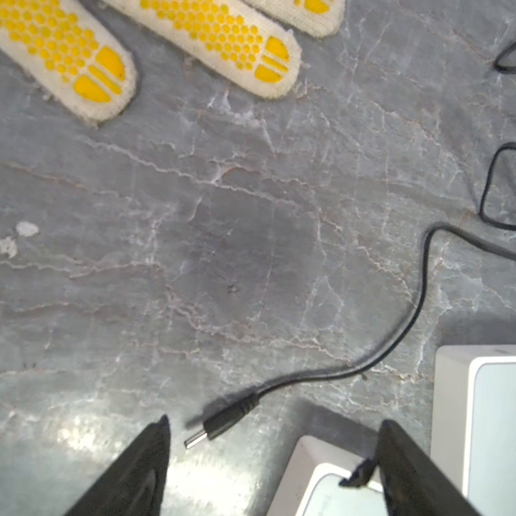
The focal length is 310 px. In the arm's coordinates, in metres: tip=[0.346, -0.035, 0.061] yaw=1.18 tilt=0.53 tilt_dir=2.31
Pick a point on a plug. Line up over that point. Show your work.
Plug: pixel (219, 426)
Where the gripper would land: (236, 384)
Error right in the picture ≈ -0.008 m
Error up in the picture ≈ -0.014 m
Picture right, in the arm's axes = (cos(yaw), sin(yaw)) = (cos(1.18), sin(1.18)) = (0.381, 0.925)
Picture up, in the arm's axes = (-sin(yaw), cos(yaw)) = (-0.925, 0.381)
Move = error right × picture right + error up × picture up = -0.008 × (0.381, 0.925) + (-0.014) × (-0.925, 0.381) = (0.010, -0.013) m
Target = tip + move = (0.346, -0.035) + (0.010, -0.013) = (0.356, -0.048) m
Length of the move = √(0.010² + (-0.013)²) = 0.016 m
Lined up before moving (within 0.02 m)? 0.016 < 0.02, so yes
